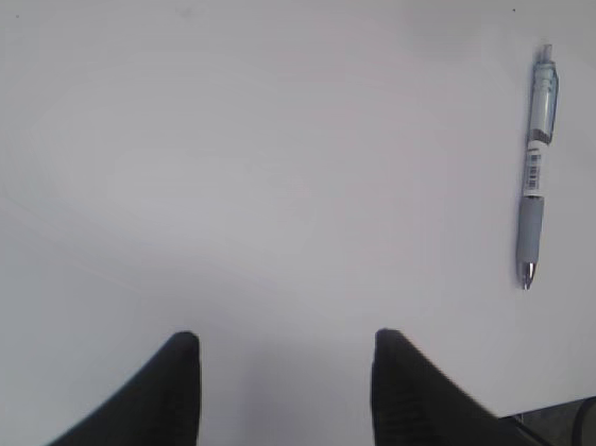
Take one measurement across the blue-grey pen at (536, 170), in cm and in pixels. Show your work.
Physical span ≈ 14.8 cm
Edge pixels: (524, 288), (549, 45)
Apparent span = √((549 − 524)² + (288 − 45)²) = 244 px
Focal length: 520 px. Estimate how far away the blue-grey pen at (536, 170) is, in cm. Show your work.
Depth = focal length × physical span ÷ apparent span = 520 × 14.8 ÷ 244 = 31.5 cm
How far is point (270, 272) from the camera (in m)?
0.296
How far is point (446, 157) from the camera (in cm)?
31.2
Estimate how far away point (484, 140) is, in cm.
31.5
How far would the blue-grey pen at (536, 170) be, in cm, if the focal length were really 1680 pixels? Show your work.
Depth = focal length × physical span ÷ apparent span = 1680 × 14.8 ÷ 244 = 101.9 cm
